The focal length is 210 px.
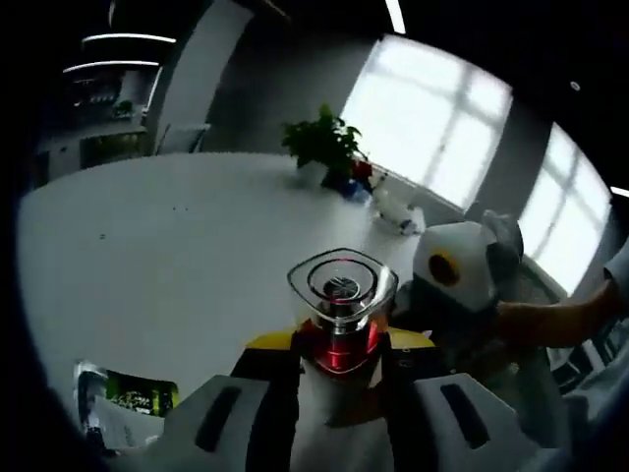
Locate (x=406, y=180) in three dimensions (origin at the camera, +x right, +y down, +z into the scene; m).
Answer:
(0.798, -0.667, 2.143)

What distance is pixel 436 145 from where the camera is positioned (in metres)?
1.90

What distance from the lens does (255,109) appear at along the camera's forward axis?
2.25 m

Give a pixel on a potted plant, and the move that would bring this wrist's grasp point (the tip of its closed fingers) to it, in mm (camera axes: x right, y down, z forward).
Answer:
[324, 147], offset (-38, -440, 690)

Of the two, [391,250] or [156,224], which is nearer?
[156,224]

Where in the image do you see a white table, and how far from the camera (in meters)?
(177, 246), 0.295 meters

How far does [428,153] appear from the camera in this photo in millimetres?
1966

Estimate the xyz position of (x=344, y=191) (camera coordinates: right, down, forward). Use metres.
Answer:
(0.051, -0.251, 1.038)

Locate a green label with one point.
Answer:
(128, 398)

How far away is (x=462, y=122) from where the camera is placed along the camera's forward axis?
1.70m

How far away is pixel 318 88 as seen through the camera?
6.674 ft

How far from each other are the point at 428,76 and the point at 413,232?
2.15 metres

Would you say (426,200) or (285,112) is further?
(285,112)

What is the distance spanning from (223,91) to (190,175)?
2.82 metres

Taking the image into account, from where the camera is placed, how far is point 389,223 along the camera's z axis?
752 millimetres

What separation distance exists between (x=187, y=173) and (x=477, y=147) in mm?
2513

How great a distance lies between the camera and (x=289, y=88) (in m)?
2.08

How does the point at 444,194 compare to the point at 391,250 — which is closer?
the point at 391,250

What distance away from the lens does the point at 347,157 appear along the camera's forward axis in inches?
34.53

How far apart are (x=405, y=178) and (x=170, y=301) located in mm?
2313
